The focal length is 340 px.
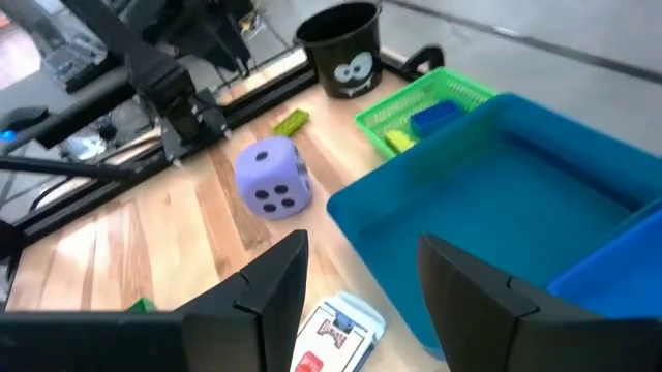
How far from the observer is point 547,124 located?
0.357m

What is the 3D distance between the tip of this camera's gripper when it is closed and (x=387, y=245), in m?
0.280

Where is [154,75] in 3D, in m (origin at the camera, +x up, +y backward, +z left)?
(0.173, -0.520, 0.276)

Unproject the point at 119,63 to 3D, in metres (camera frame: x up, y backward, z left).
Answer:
(0.341, -0.920, 0.586)

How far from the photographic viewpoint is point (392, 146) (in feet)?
1.485

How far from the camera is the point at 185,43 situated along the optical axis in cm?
35.2

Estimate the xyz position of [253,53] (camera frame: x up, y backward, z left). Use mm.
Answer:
(1207, -3024, 703)

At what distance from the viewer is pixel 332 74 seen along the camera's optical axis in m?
0.560

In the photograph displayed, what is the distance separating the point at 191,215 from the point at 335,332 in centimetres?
31.3

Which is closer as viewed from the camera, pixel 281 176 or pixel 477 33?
pixel 281 176

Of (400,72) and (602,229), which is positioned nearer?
(602,229)

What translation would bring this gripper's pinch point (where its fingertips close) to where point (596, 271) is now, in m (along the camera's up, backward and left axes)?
(-0.048, -0.154, -0.198)

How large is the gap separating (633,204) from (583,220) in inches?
1.64

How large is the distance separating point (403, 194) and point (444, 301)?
325 mm

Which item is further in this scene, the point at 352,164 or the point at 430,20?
the point at 430,20

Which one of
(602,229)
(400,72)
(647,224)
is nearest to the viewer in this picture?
(647,224)

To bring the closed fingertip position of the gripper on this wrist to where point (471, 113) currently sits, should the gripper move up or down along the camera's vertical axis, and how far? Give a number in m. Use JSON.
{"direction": "up", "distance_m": 0.103}

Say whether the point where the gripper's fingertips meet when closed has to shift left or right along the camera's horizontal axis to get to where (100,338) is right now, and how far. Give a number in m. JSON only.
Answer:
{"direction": "left", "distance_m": 0.035}

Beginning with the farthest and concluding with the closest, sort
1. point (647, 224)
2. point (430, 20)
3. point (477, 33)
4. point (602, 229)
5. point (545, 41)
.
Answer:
1. point (430, 20)
2. point (477, 33)
3. point (545, 41)
4. point (602, 229)
5. point (647, 224)

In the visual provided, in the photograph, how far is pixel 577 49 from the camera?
6.100 ft

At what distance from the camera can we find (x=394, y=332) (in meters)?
0.314

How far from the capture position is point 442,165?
406mm

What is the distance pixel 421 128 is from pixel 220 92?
1.634 feet

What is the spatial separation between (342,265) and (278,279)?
1.038ft

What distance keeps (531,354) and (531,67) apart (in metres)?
2.232

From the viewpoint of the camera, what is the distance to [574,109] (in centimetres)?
158.3

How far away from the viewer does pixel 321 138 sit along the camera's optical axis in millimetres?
544
